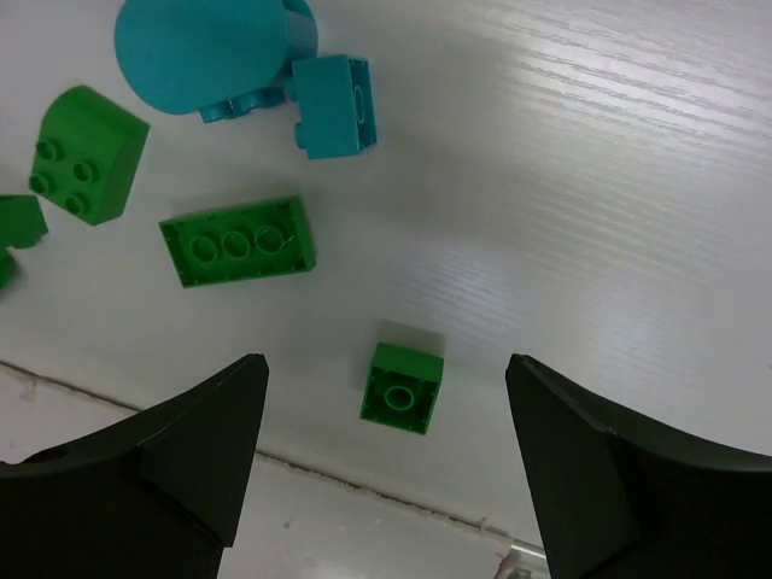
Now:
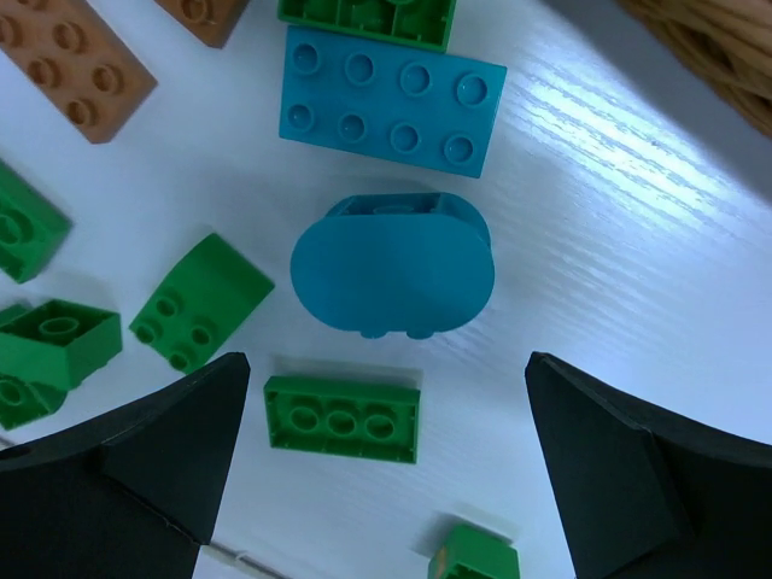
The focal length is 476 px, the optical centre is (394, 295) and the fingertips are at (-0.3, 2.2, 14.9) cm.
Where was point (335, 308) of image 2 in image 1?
[167, 83]
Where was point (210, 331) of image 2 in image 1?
[89, 166]
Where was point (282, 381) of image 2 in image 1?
[178, 217]
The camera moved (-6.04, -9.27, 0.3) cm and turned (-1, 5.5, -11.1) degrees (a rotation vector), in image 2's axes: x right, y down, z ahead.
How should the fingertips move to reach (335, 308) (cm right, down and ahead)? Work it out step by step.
In image 1: (167, 83)
Lens distortion: small
Corrected for the turn = (167, 83) rotated by (1, -5.5, 11.1) degrees = (156, 16)
Shift in y = 16 − 308 = -292 px
Pixels from centre = 16 − 295 = -279 px
Depth = (focal length × move down − pixels from centre × move ahead) ÷ shift = (476 × (-9.27) − (-279) × 0.3) ÷ (-292) = (-4412.52 − (-83.7)) ÷ (-292) = -4328.82 ÷ (-292) = 14.8 cm
Right of the camera = (x − centre x) × depth ÷ focal length = (335 − 394) × 14.8 ÷ 476 = -1.8 cm
Down from the camera = (y − centre y) × depth ÷ focal length = (308 − 295) × 14.8 ÷ 476 = 0.4 cm
Offset = (right, down, depth) − fingertips = (-1.8, 0.4, 14.8) − (-0.3, 2.2, 14.9) = (-1.5, -1.8, -0.1) cm
Is that point where the fingertips would close? maybe
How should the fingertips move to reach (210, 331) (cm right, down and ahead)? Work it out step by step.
In image 1: (89, 166)
Lens distortion: small
Corrected for the turn = (89, 166) rotated by (1, -5.5, 11.1) degrees = (53, 83)
Shift in y = 83 − 331 = -248 px
Pixels from centre = 83 − 295 = -212 px
Depth = (focal length × move down − pixels from centre × move ahead) ÷ shift = (476 × (-9.27) − (-212) × 0.3) ÷ (-248) = (-4412.52 − (-63.6)) ÷ (-248) = -4348.92 ÷ (-248) = 17.5 cm
Right of the camera = (x − centre x) × depth ÷ focal length = (210 − 394) × 17.5 ÷ 476 = -6.8 cm
Down from the camera = (y − centre y) × depth ÷ focal length = (331 − 295) × 17.5 ÷ 476 = 1.3 cm
Offset = (right, down, depth) − fingertips = (-6.8, 1.3, 17.5) − (-0.3, 2.2, 14.9) = (-6.5, -0.9, 2.6) cm
Is that point where the fingertips would close? no
